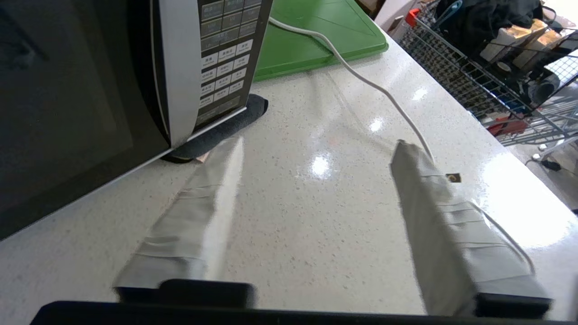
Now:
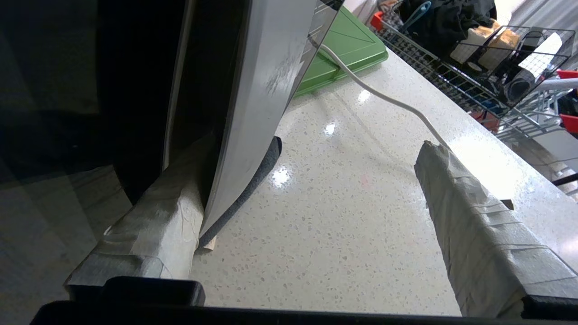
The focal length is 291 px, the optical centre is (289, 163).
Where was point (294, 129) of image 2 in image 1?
[284, 97]
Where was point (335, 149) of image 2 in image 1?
[314, 115]
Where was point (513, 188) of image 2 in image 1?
[483, 172]
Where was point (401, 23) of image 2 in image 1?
[433, 21]
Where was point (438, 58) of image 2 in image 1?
[466, 56]
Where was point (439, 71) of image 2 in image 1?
[466, 69]
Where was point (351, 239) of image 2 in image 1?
[307, 178]
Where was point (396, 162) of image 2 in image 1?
[367, 133]
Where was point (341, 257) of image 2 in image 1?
[295, 187]
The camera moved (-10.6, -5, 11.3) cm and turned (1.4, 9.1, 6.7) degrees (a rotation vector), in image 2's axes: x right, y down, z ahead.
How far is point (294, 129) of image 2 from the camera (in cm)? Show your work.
In image 1: (284, 97)
Lens distortion: small
Corrected for the turn = (284, 97) rotated by (-1.4, -9.1, -6.7) degrees = (230, 107)
Disparity in x = 230 - 294 = -64 px
Pixels from centre = 230 - 289 = -59 px
Depth = (focal length · move right - pixels from centre · move ahead) / disparity = (291 · (-10.6) - (-59) · 11.3) / (-64) = (-3084.6 - (-666.7)) / (-64) = -2417.9 / (-64) = 37.8 cm
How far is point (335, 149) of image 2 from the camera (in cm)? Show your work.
In image 1: (314, 115)
Lens distortion: small
Corrected for the turn = (314, 115) rotated by (-1.4, -9.1, -6.7) degrees = (262, 122)
Disparity in x = 262 - 335 = -73 px
Pixels from centre = 262 - 289 = -27 px
Depth = (focal length · move right - pixels from centre · move ahead) / disparity = (291 · (-10.6) - (-27) · 11.3) / (-73) = (-3084.6 - (-305.1)) / (-73) = -2779.5 / (-73) = 38.1 cm
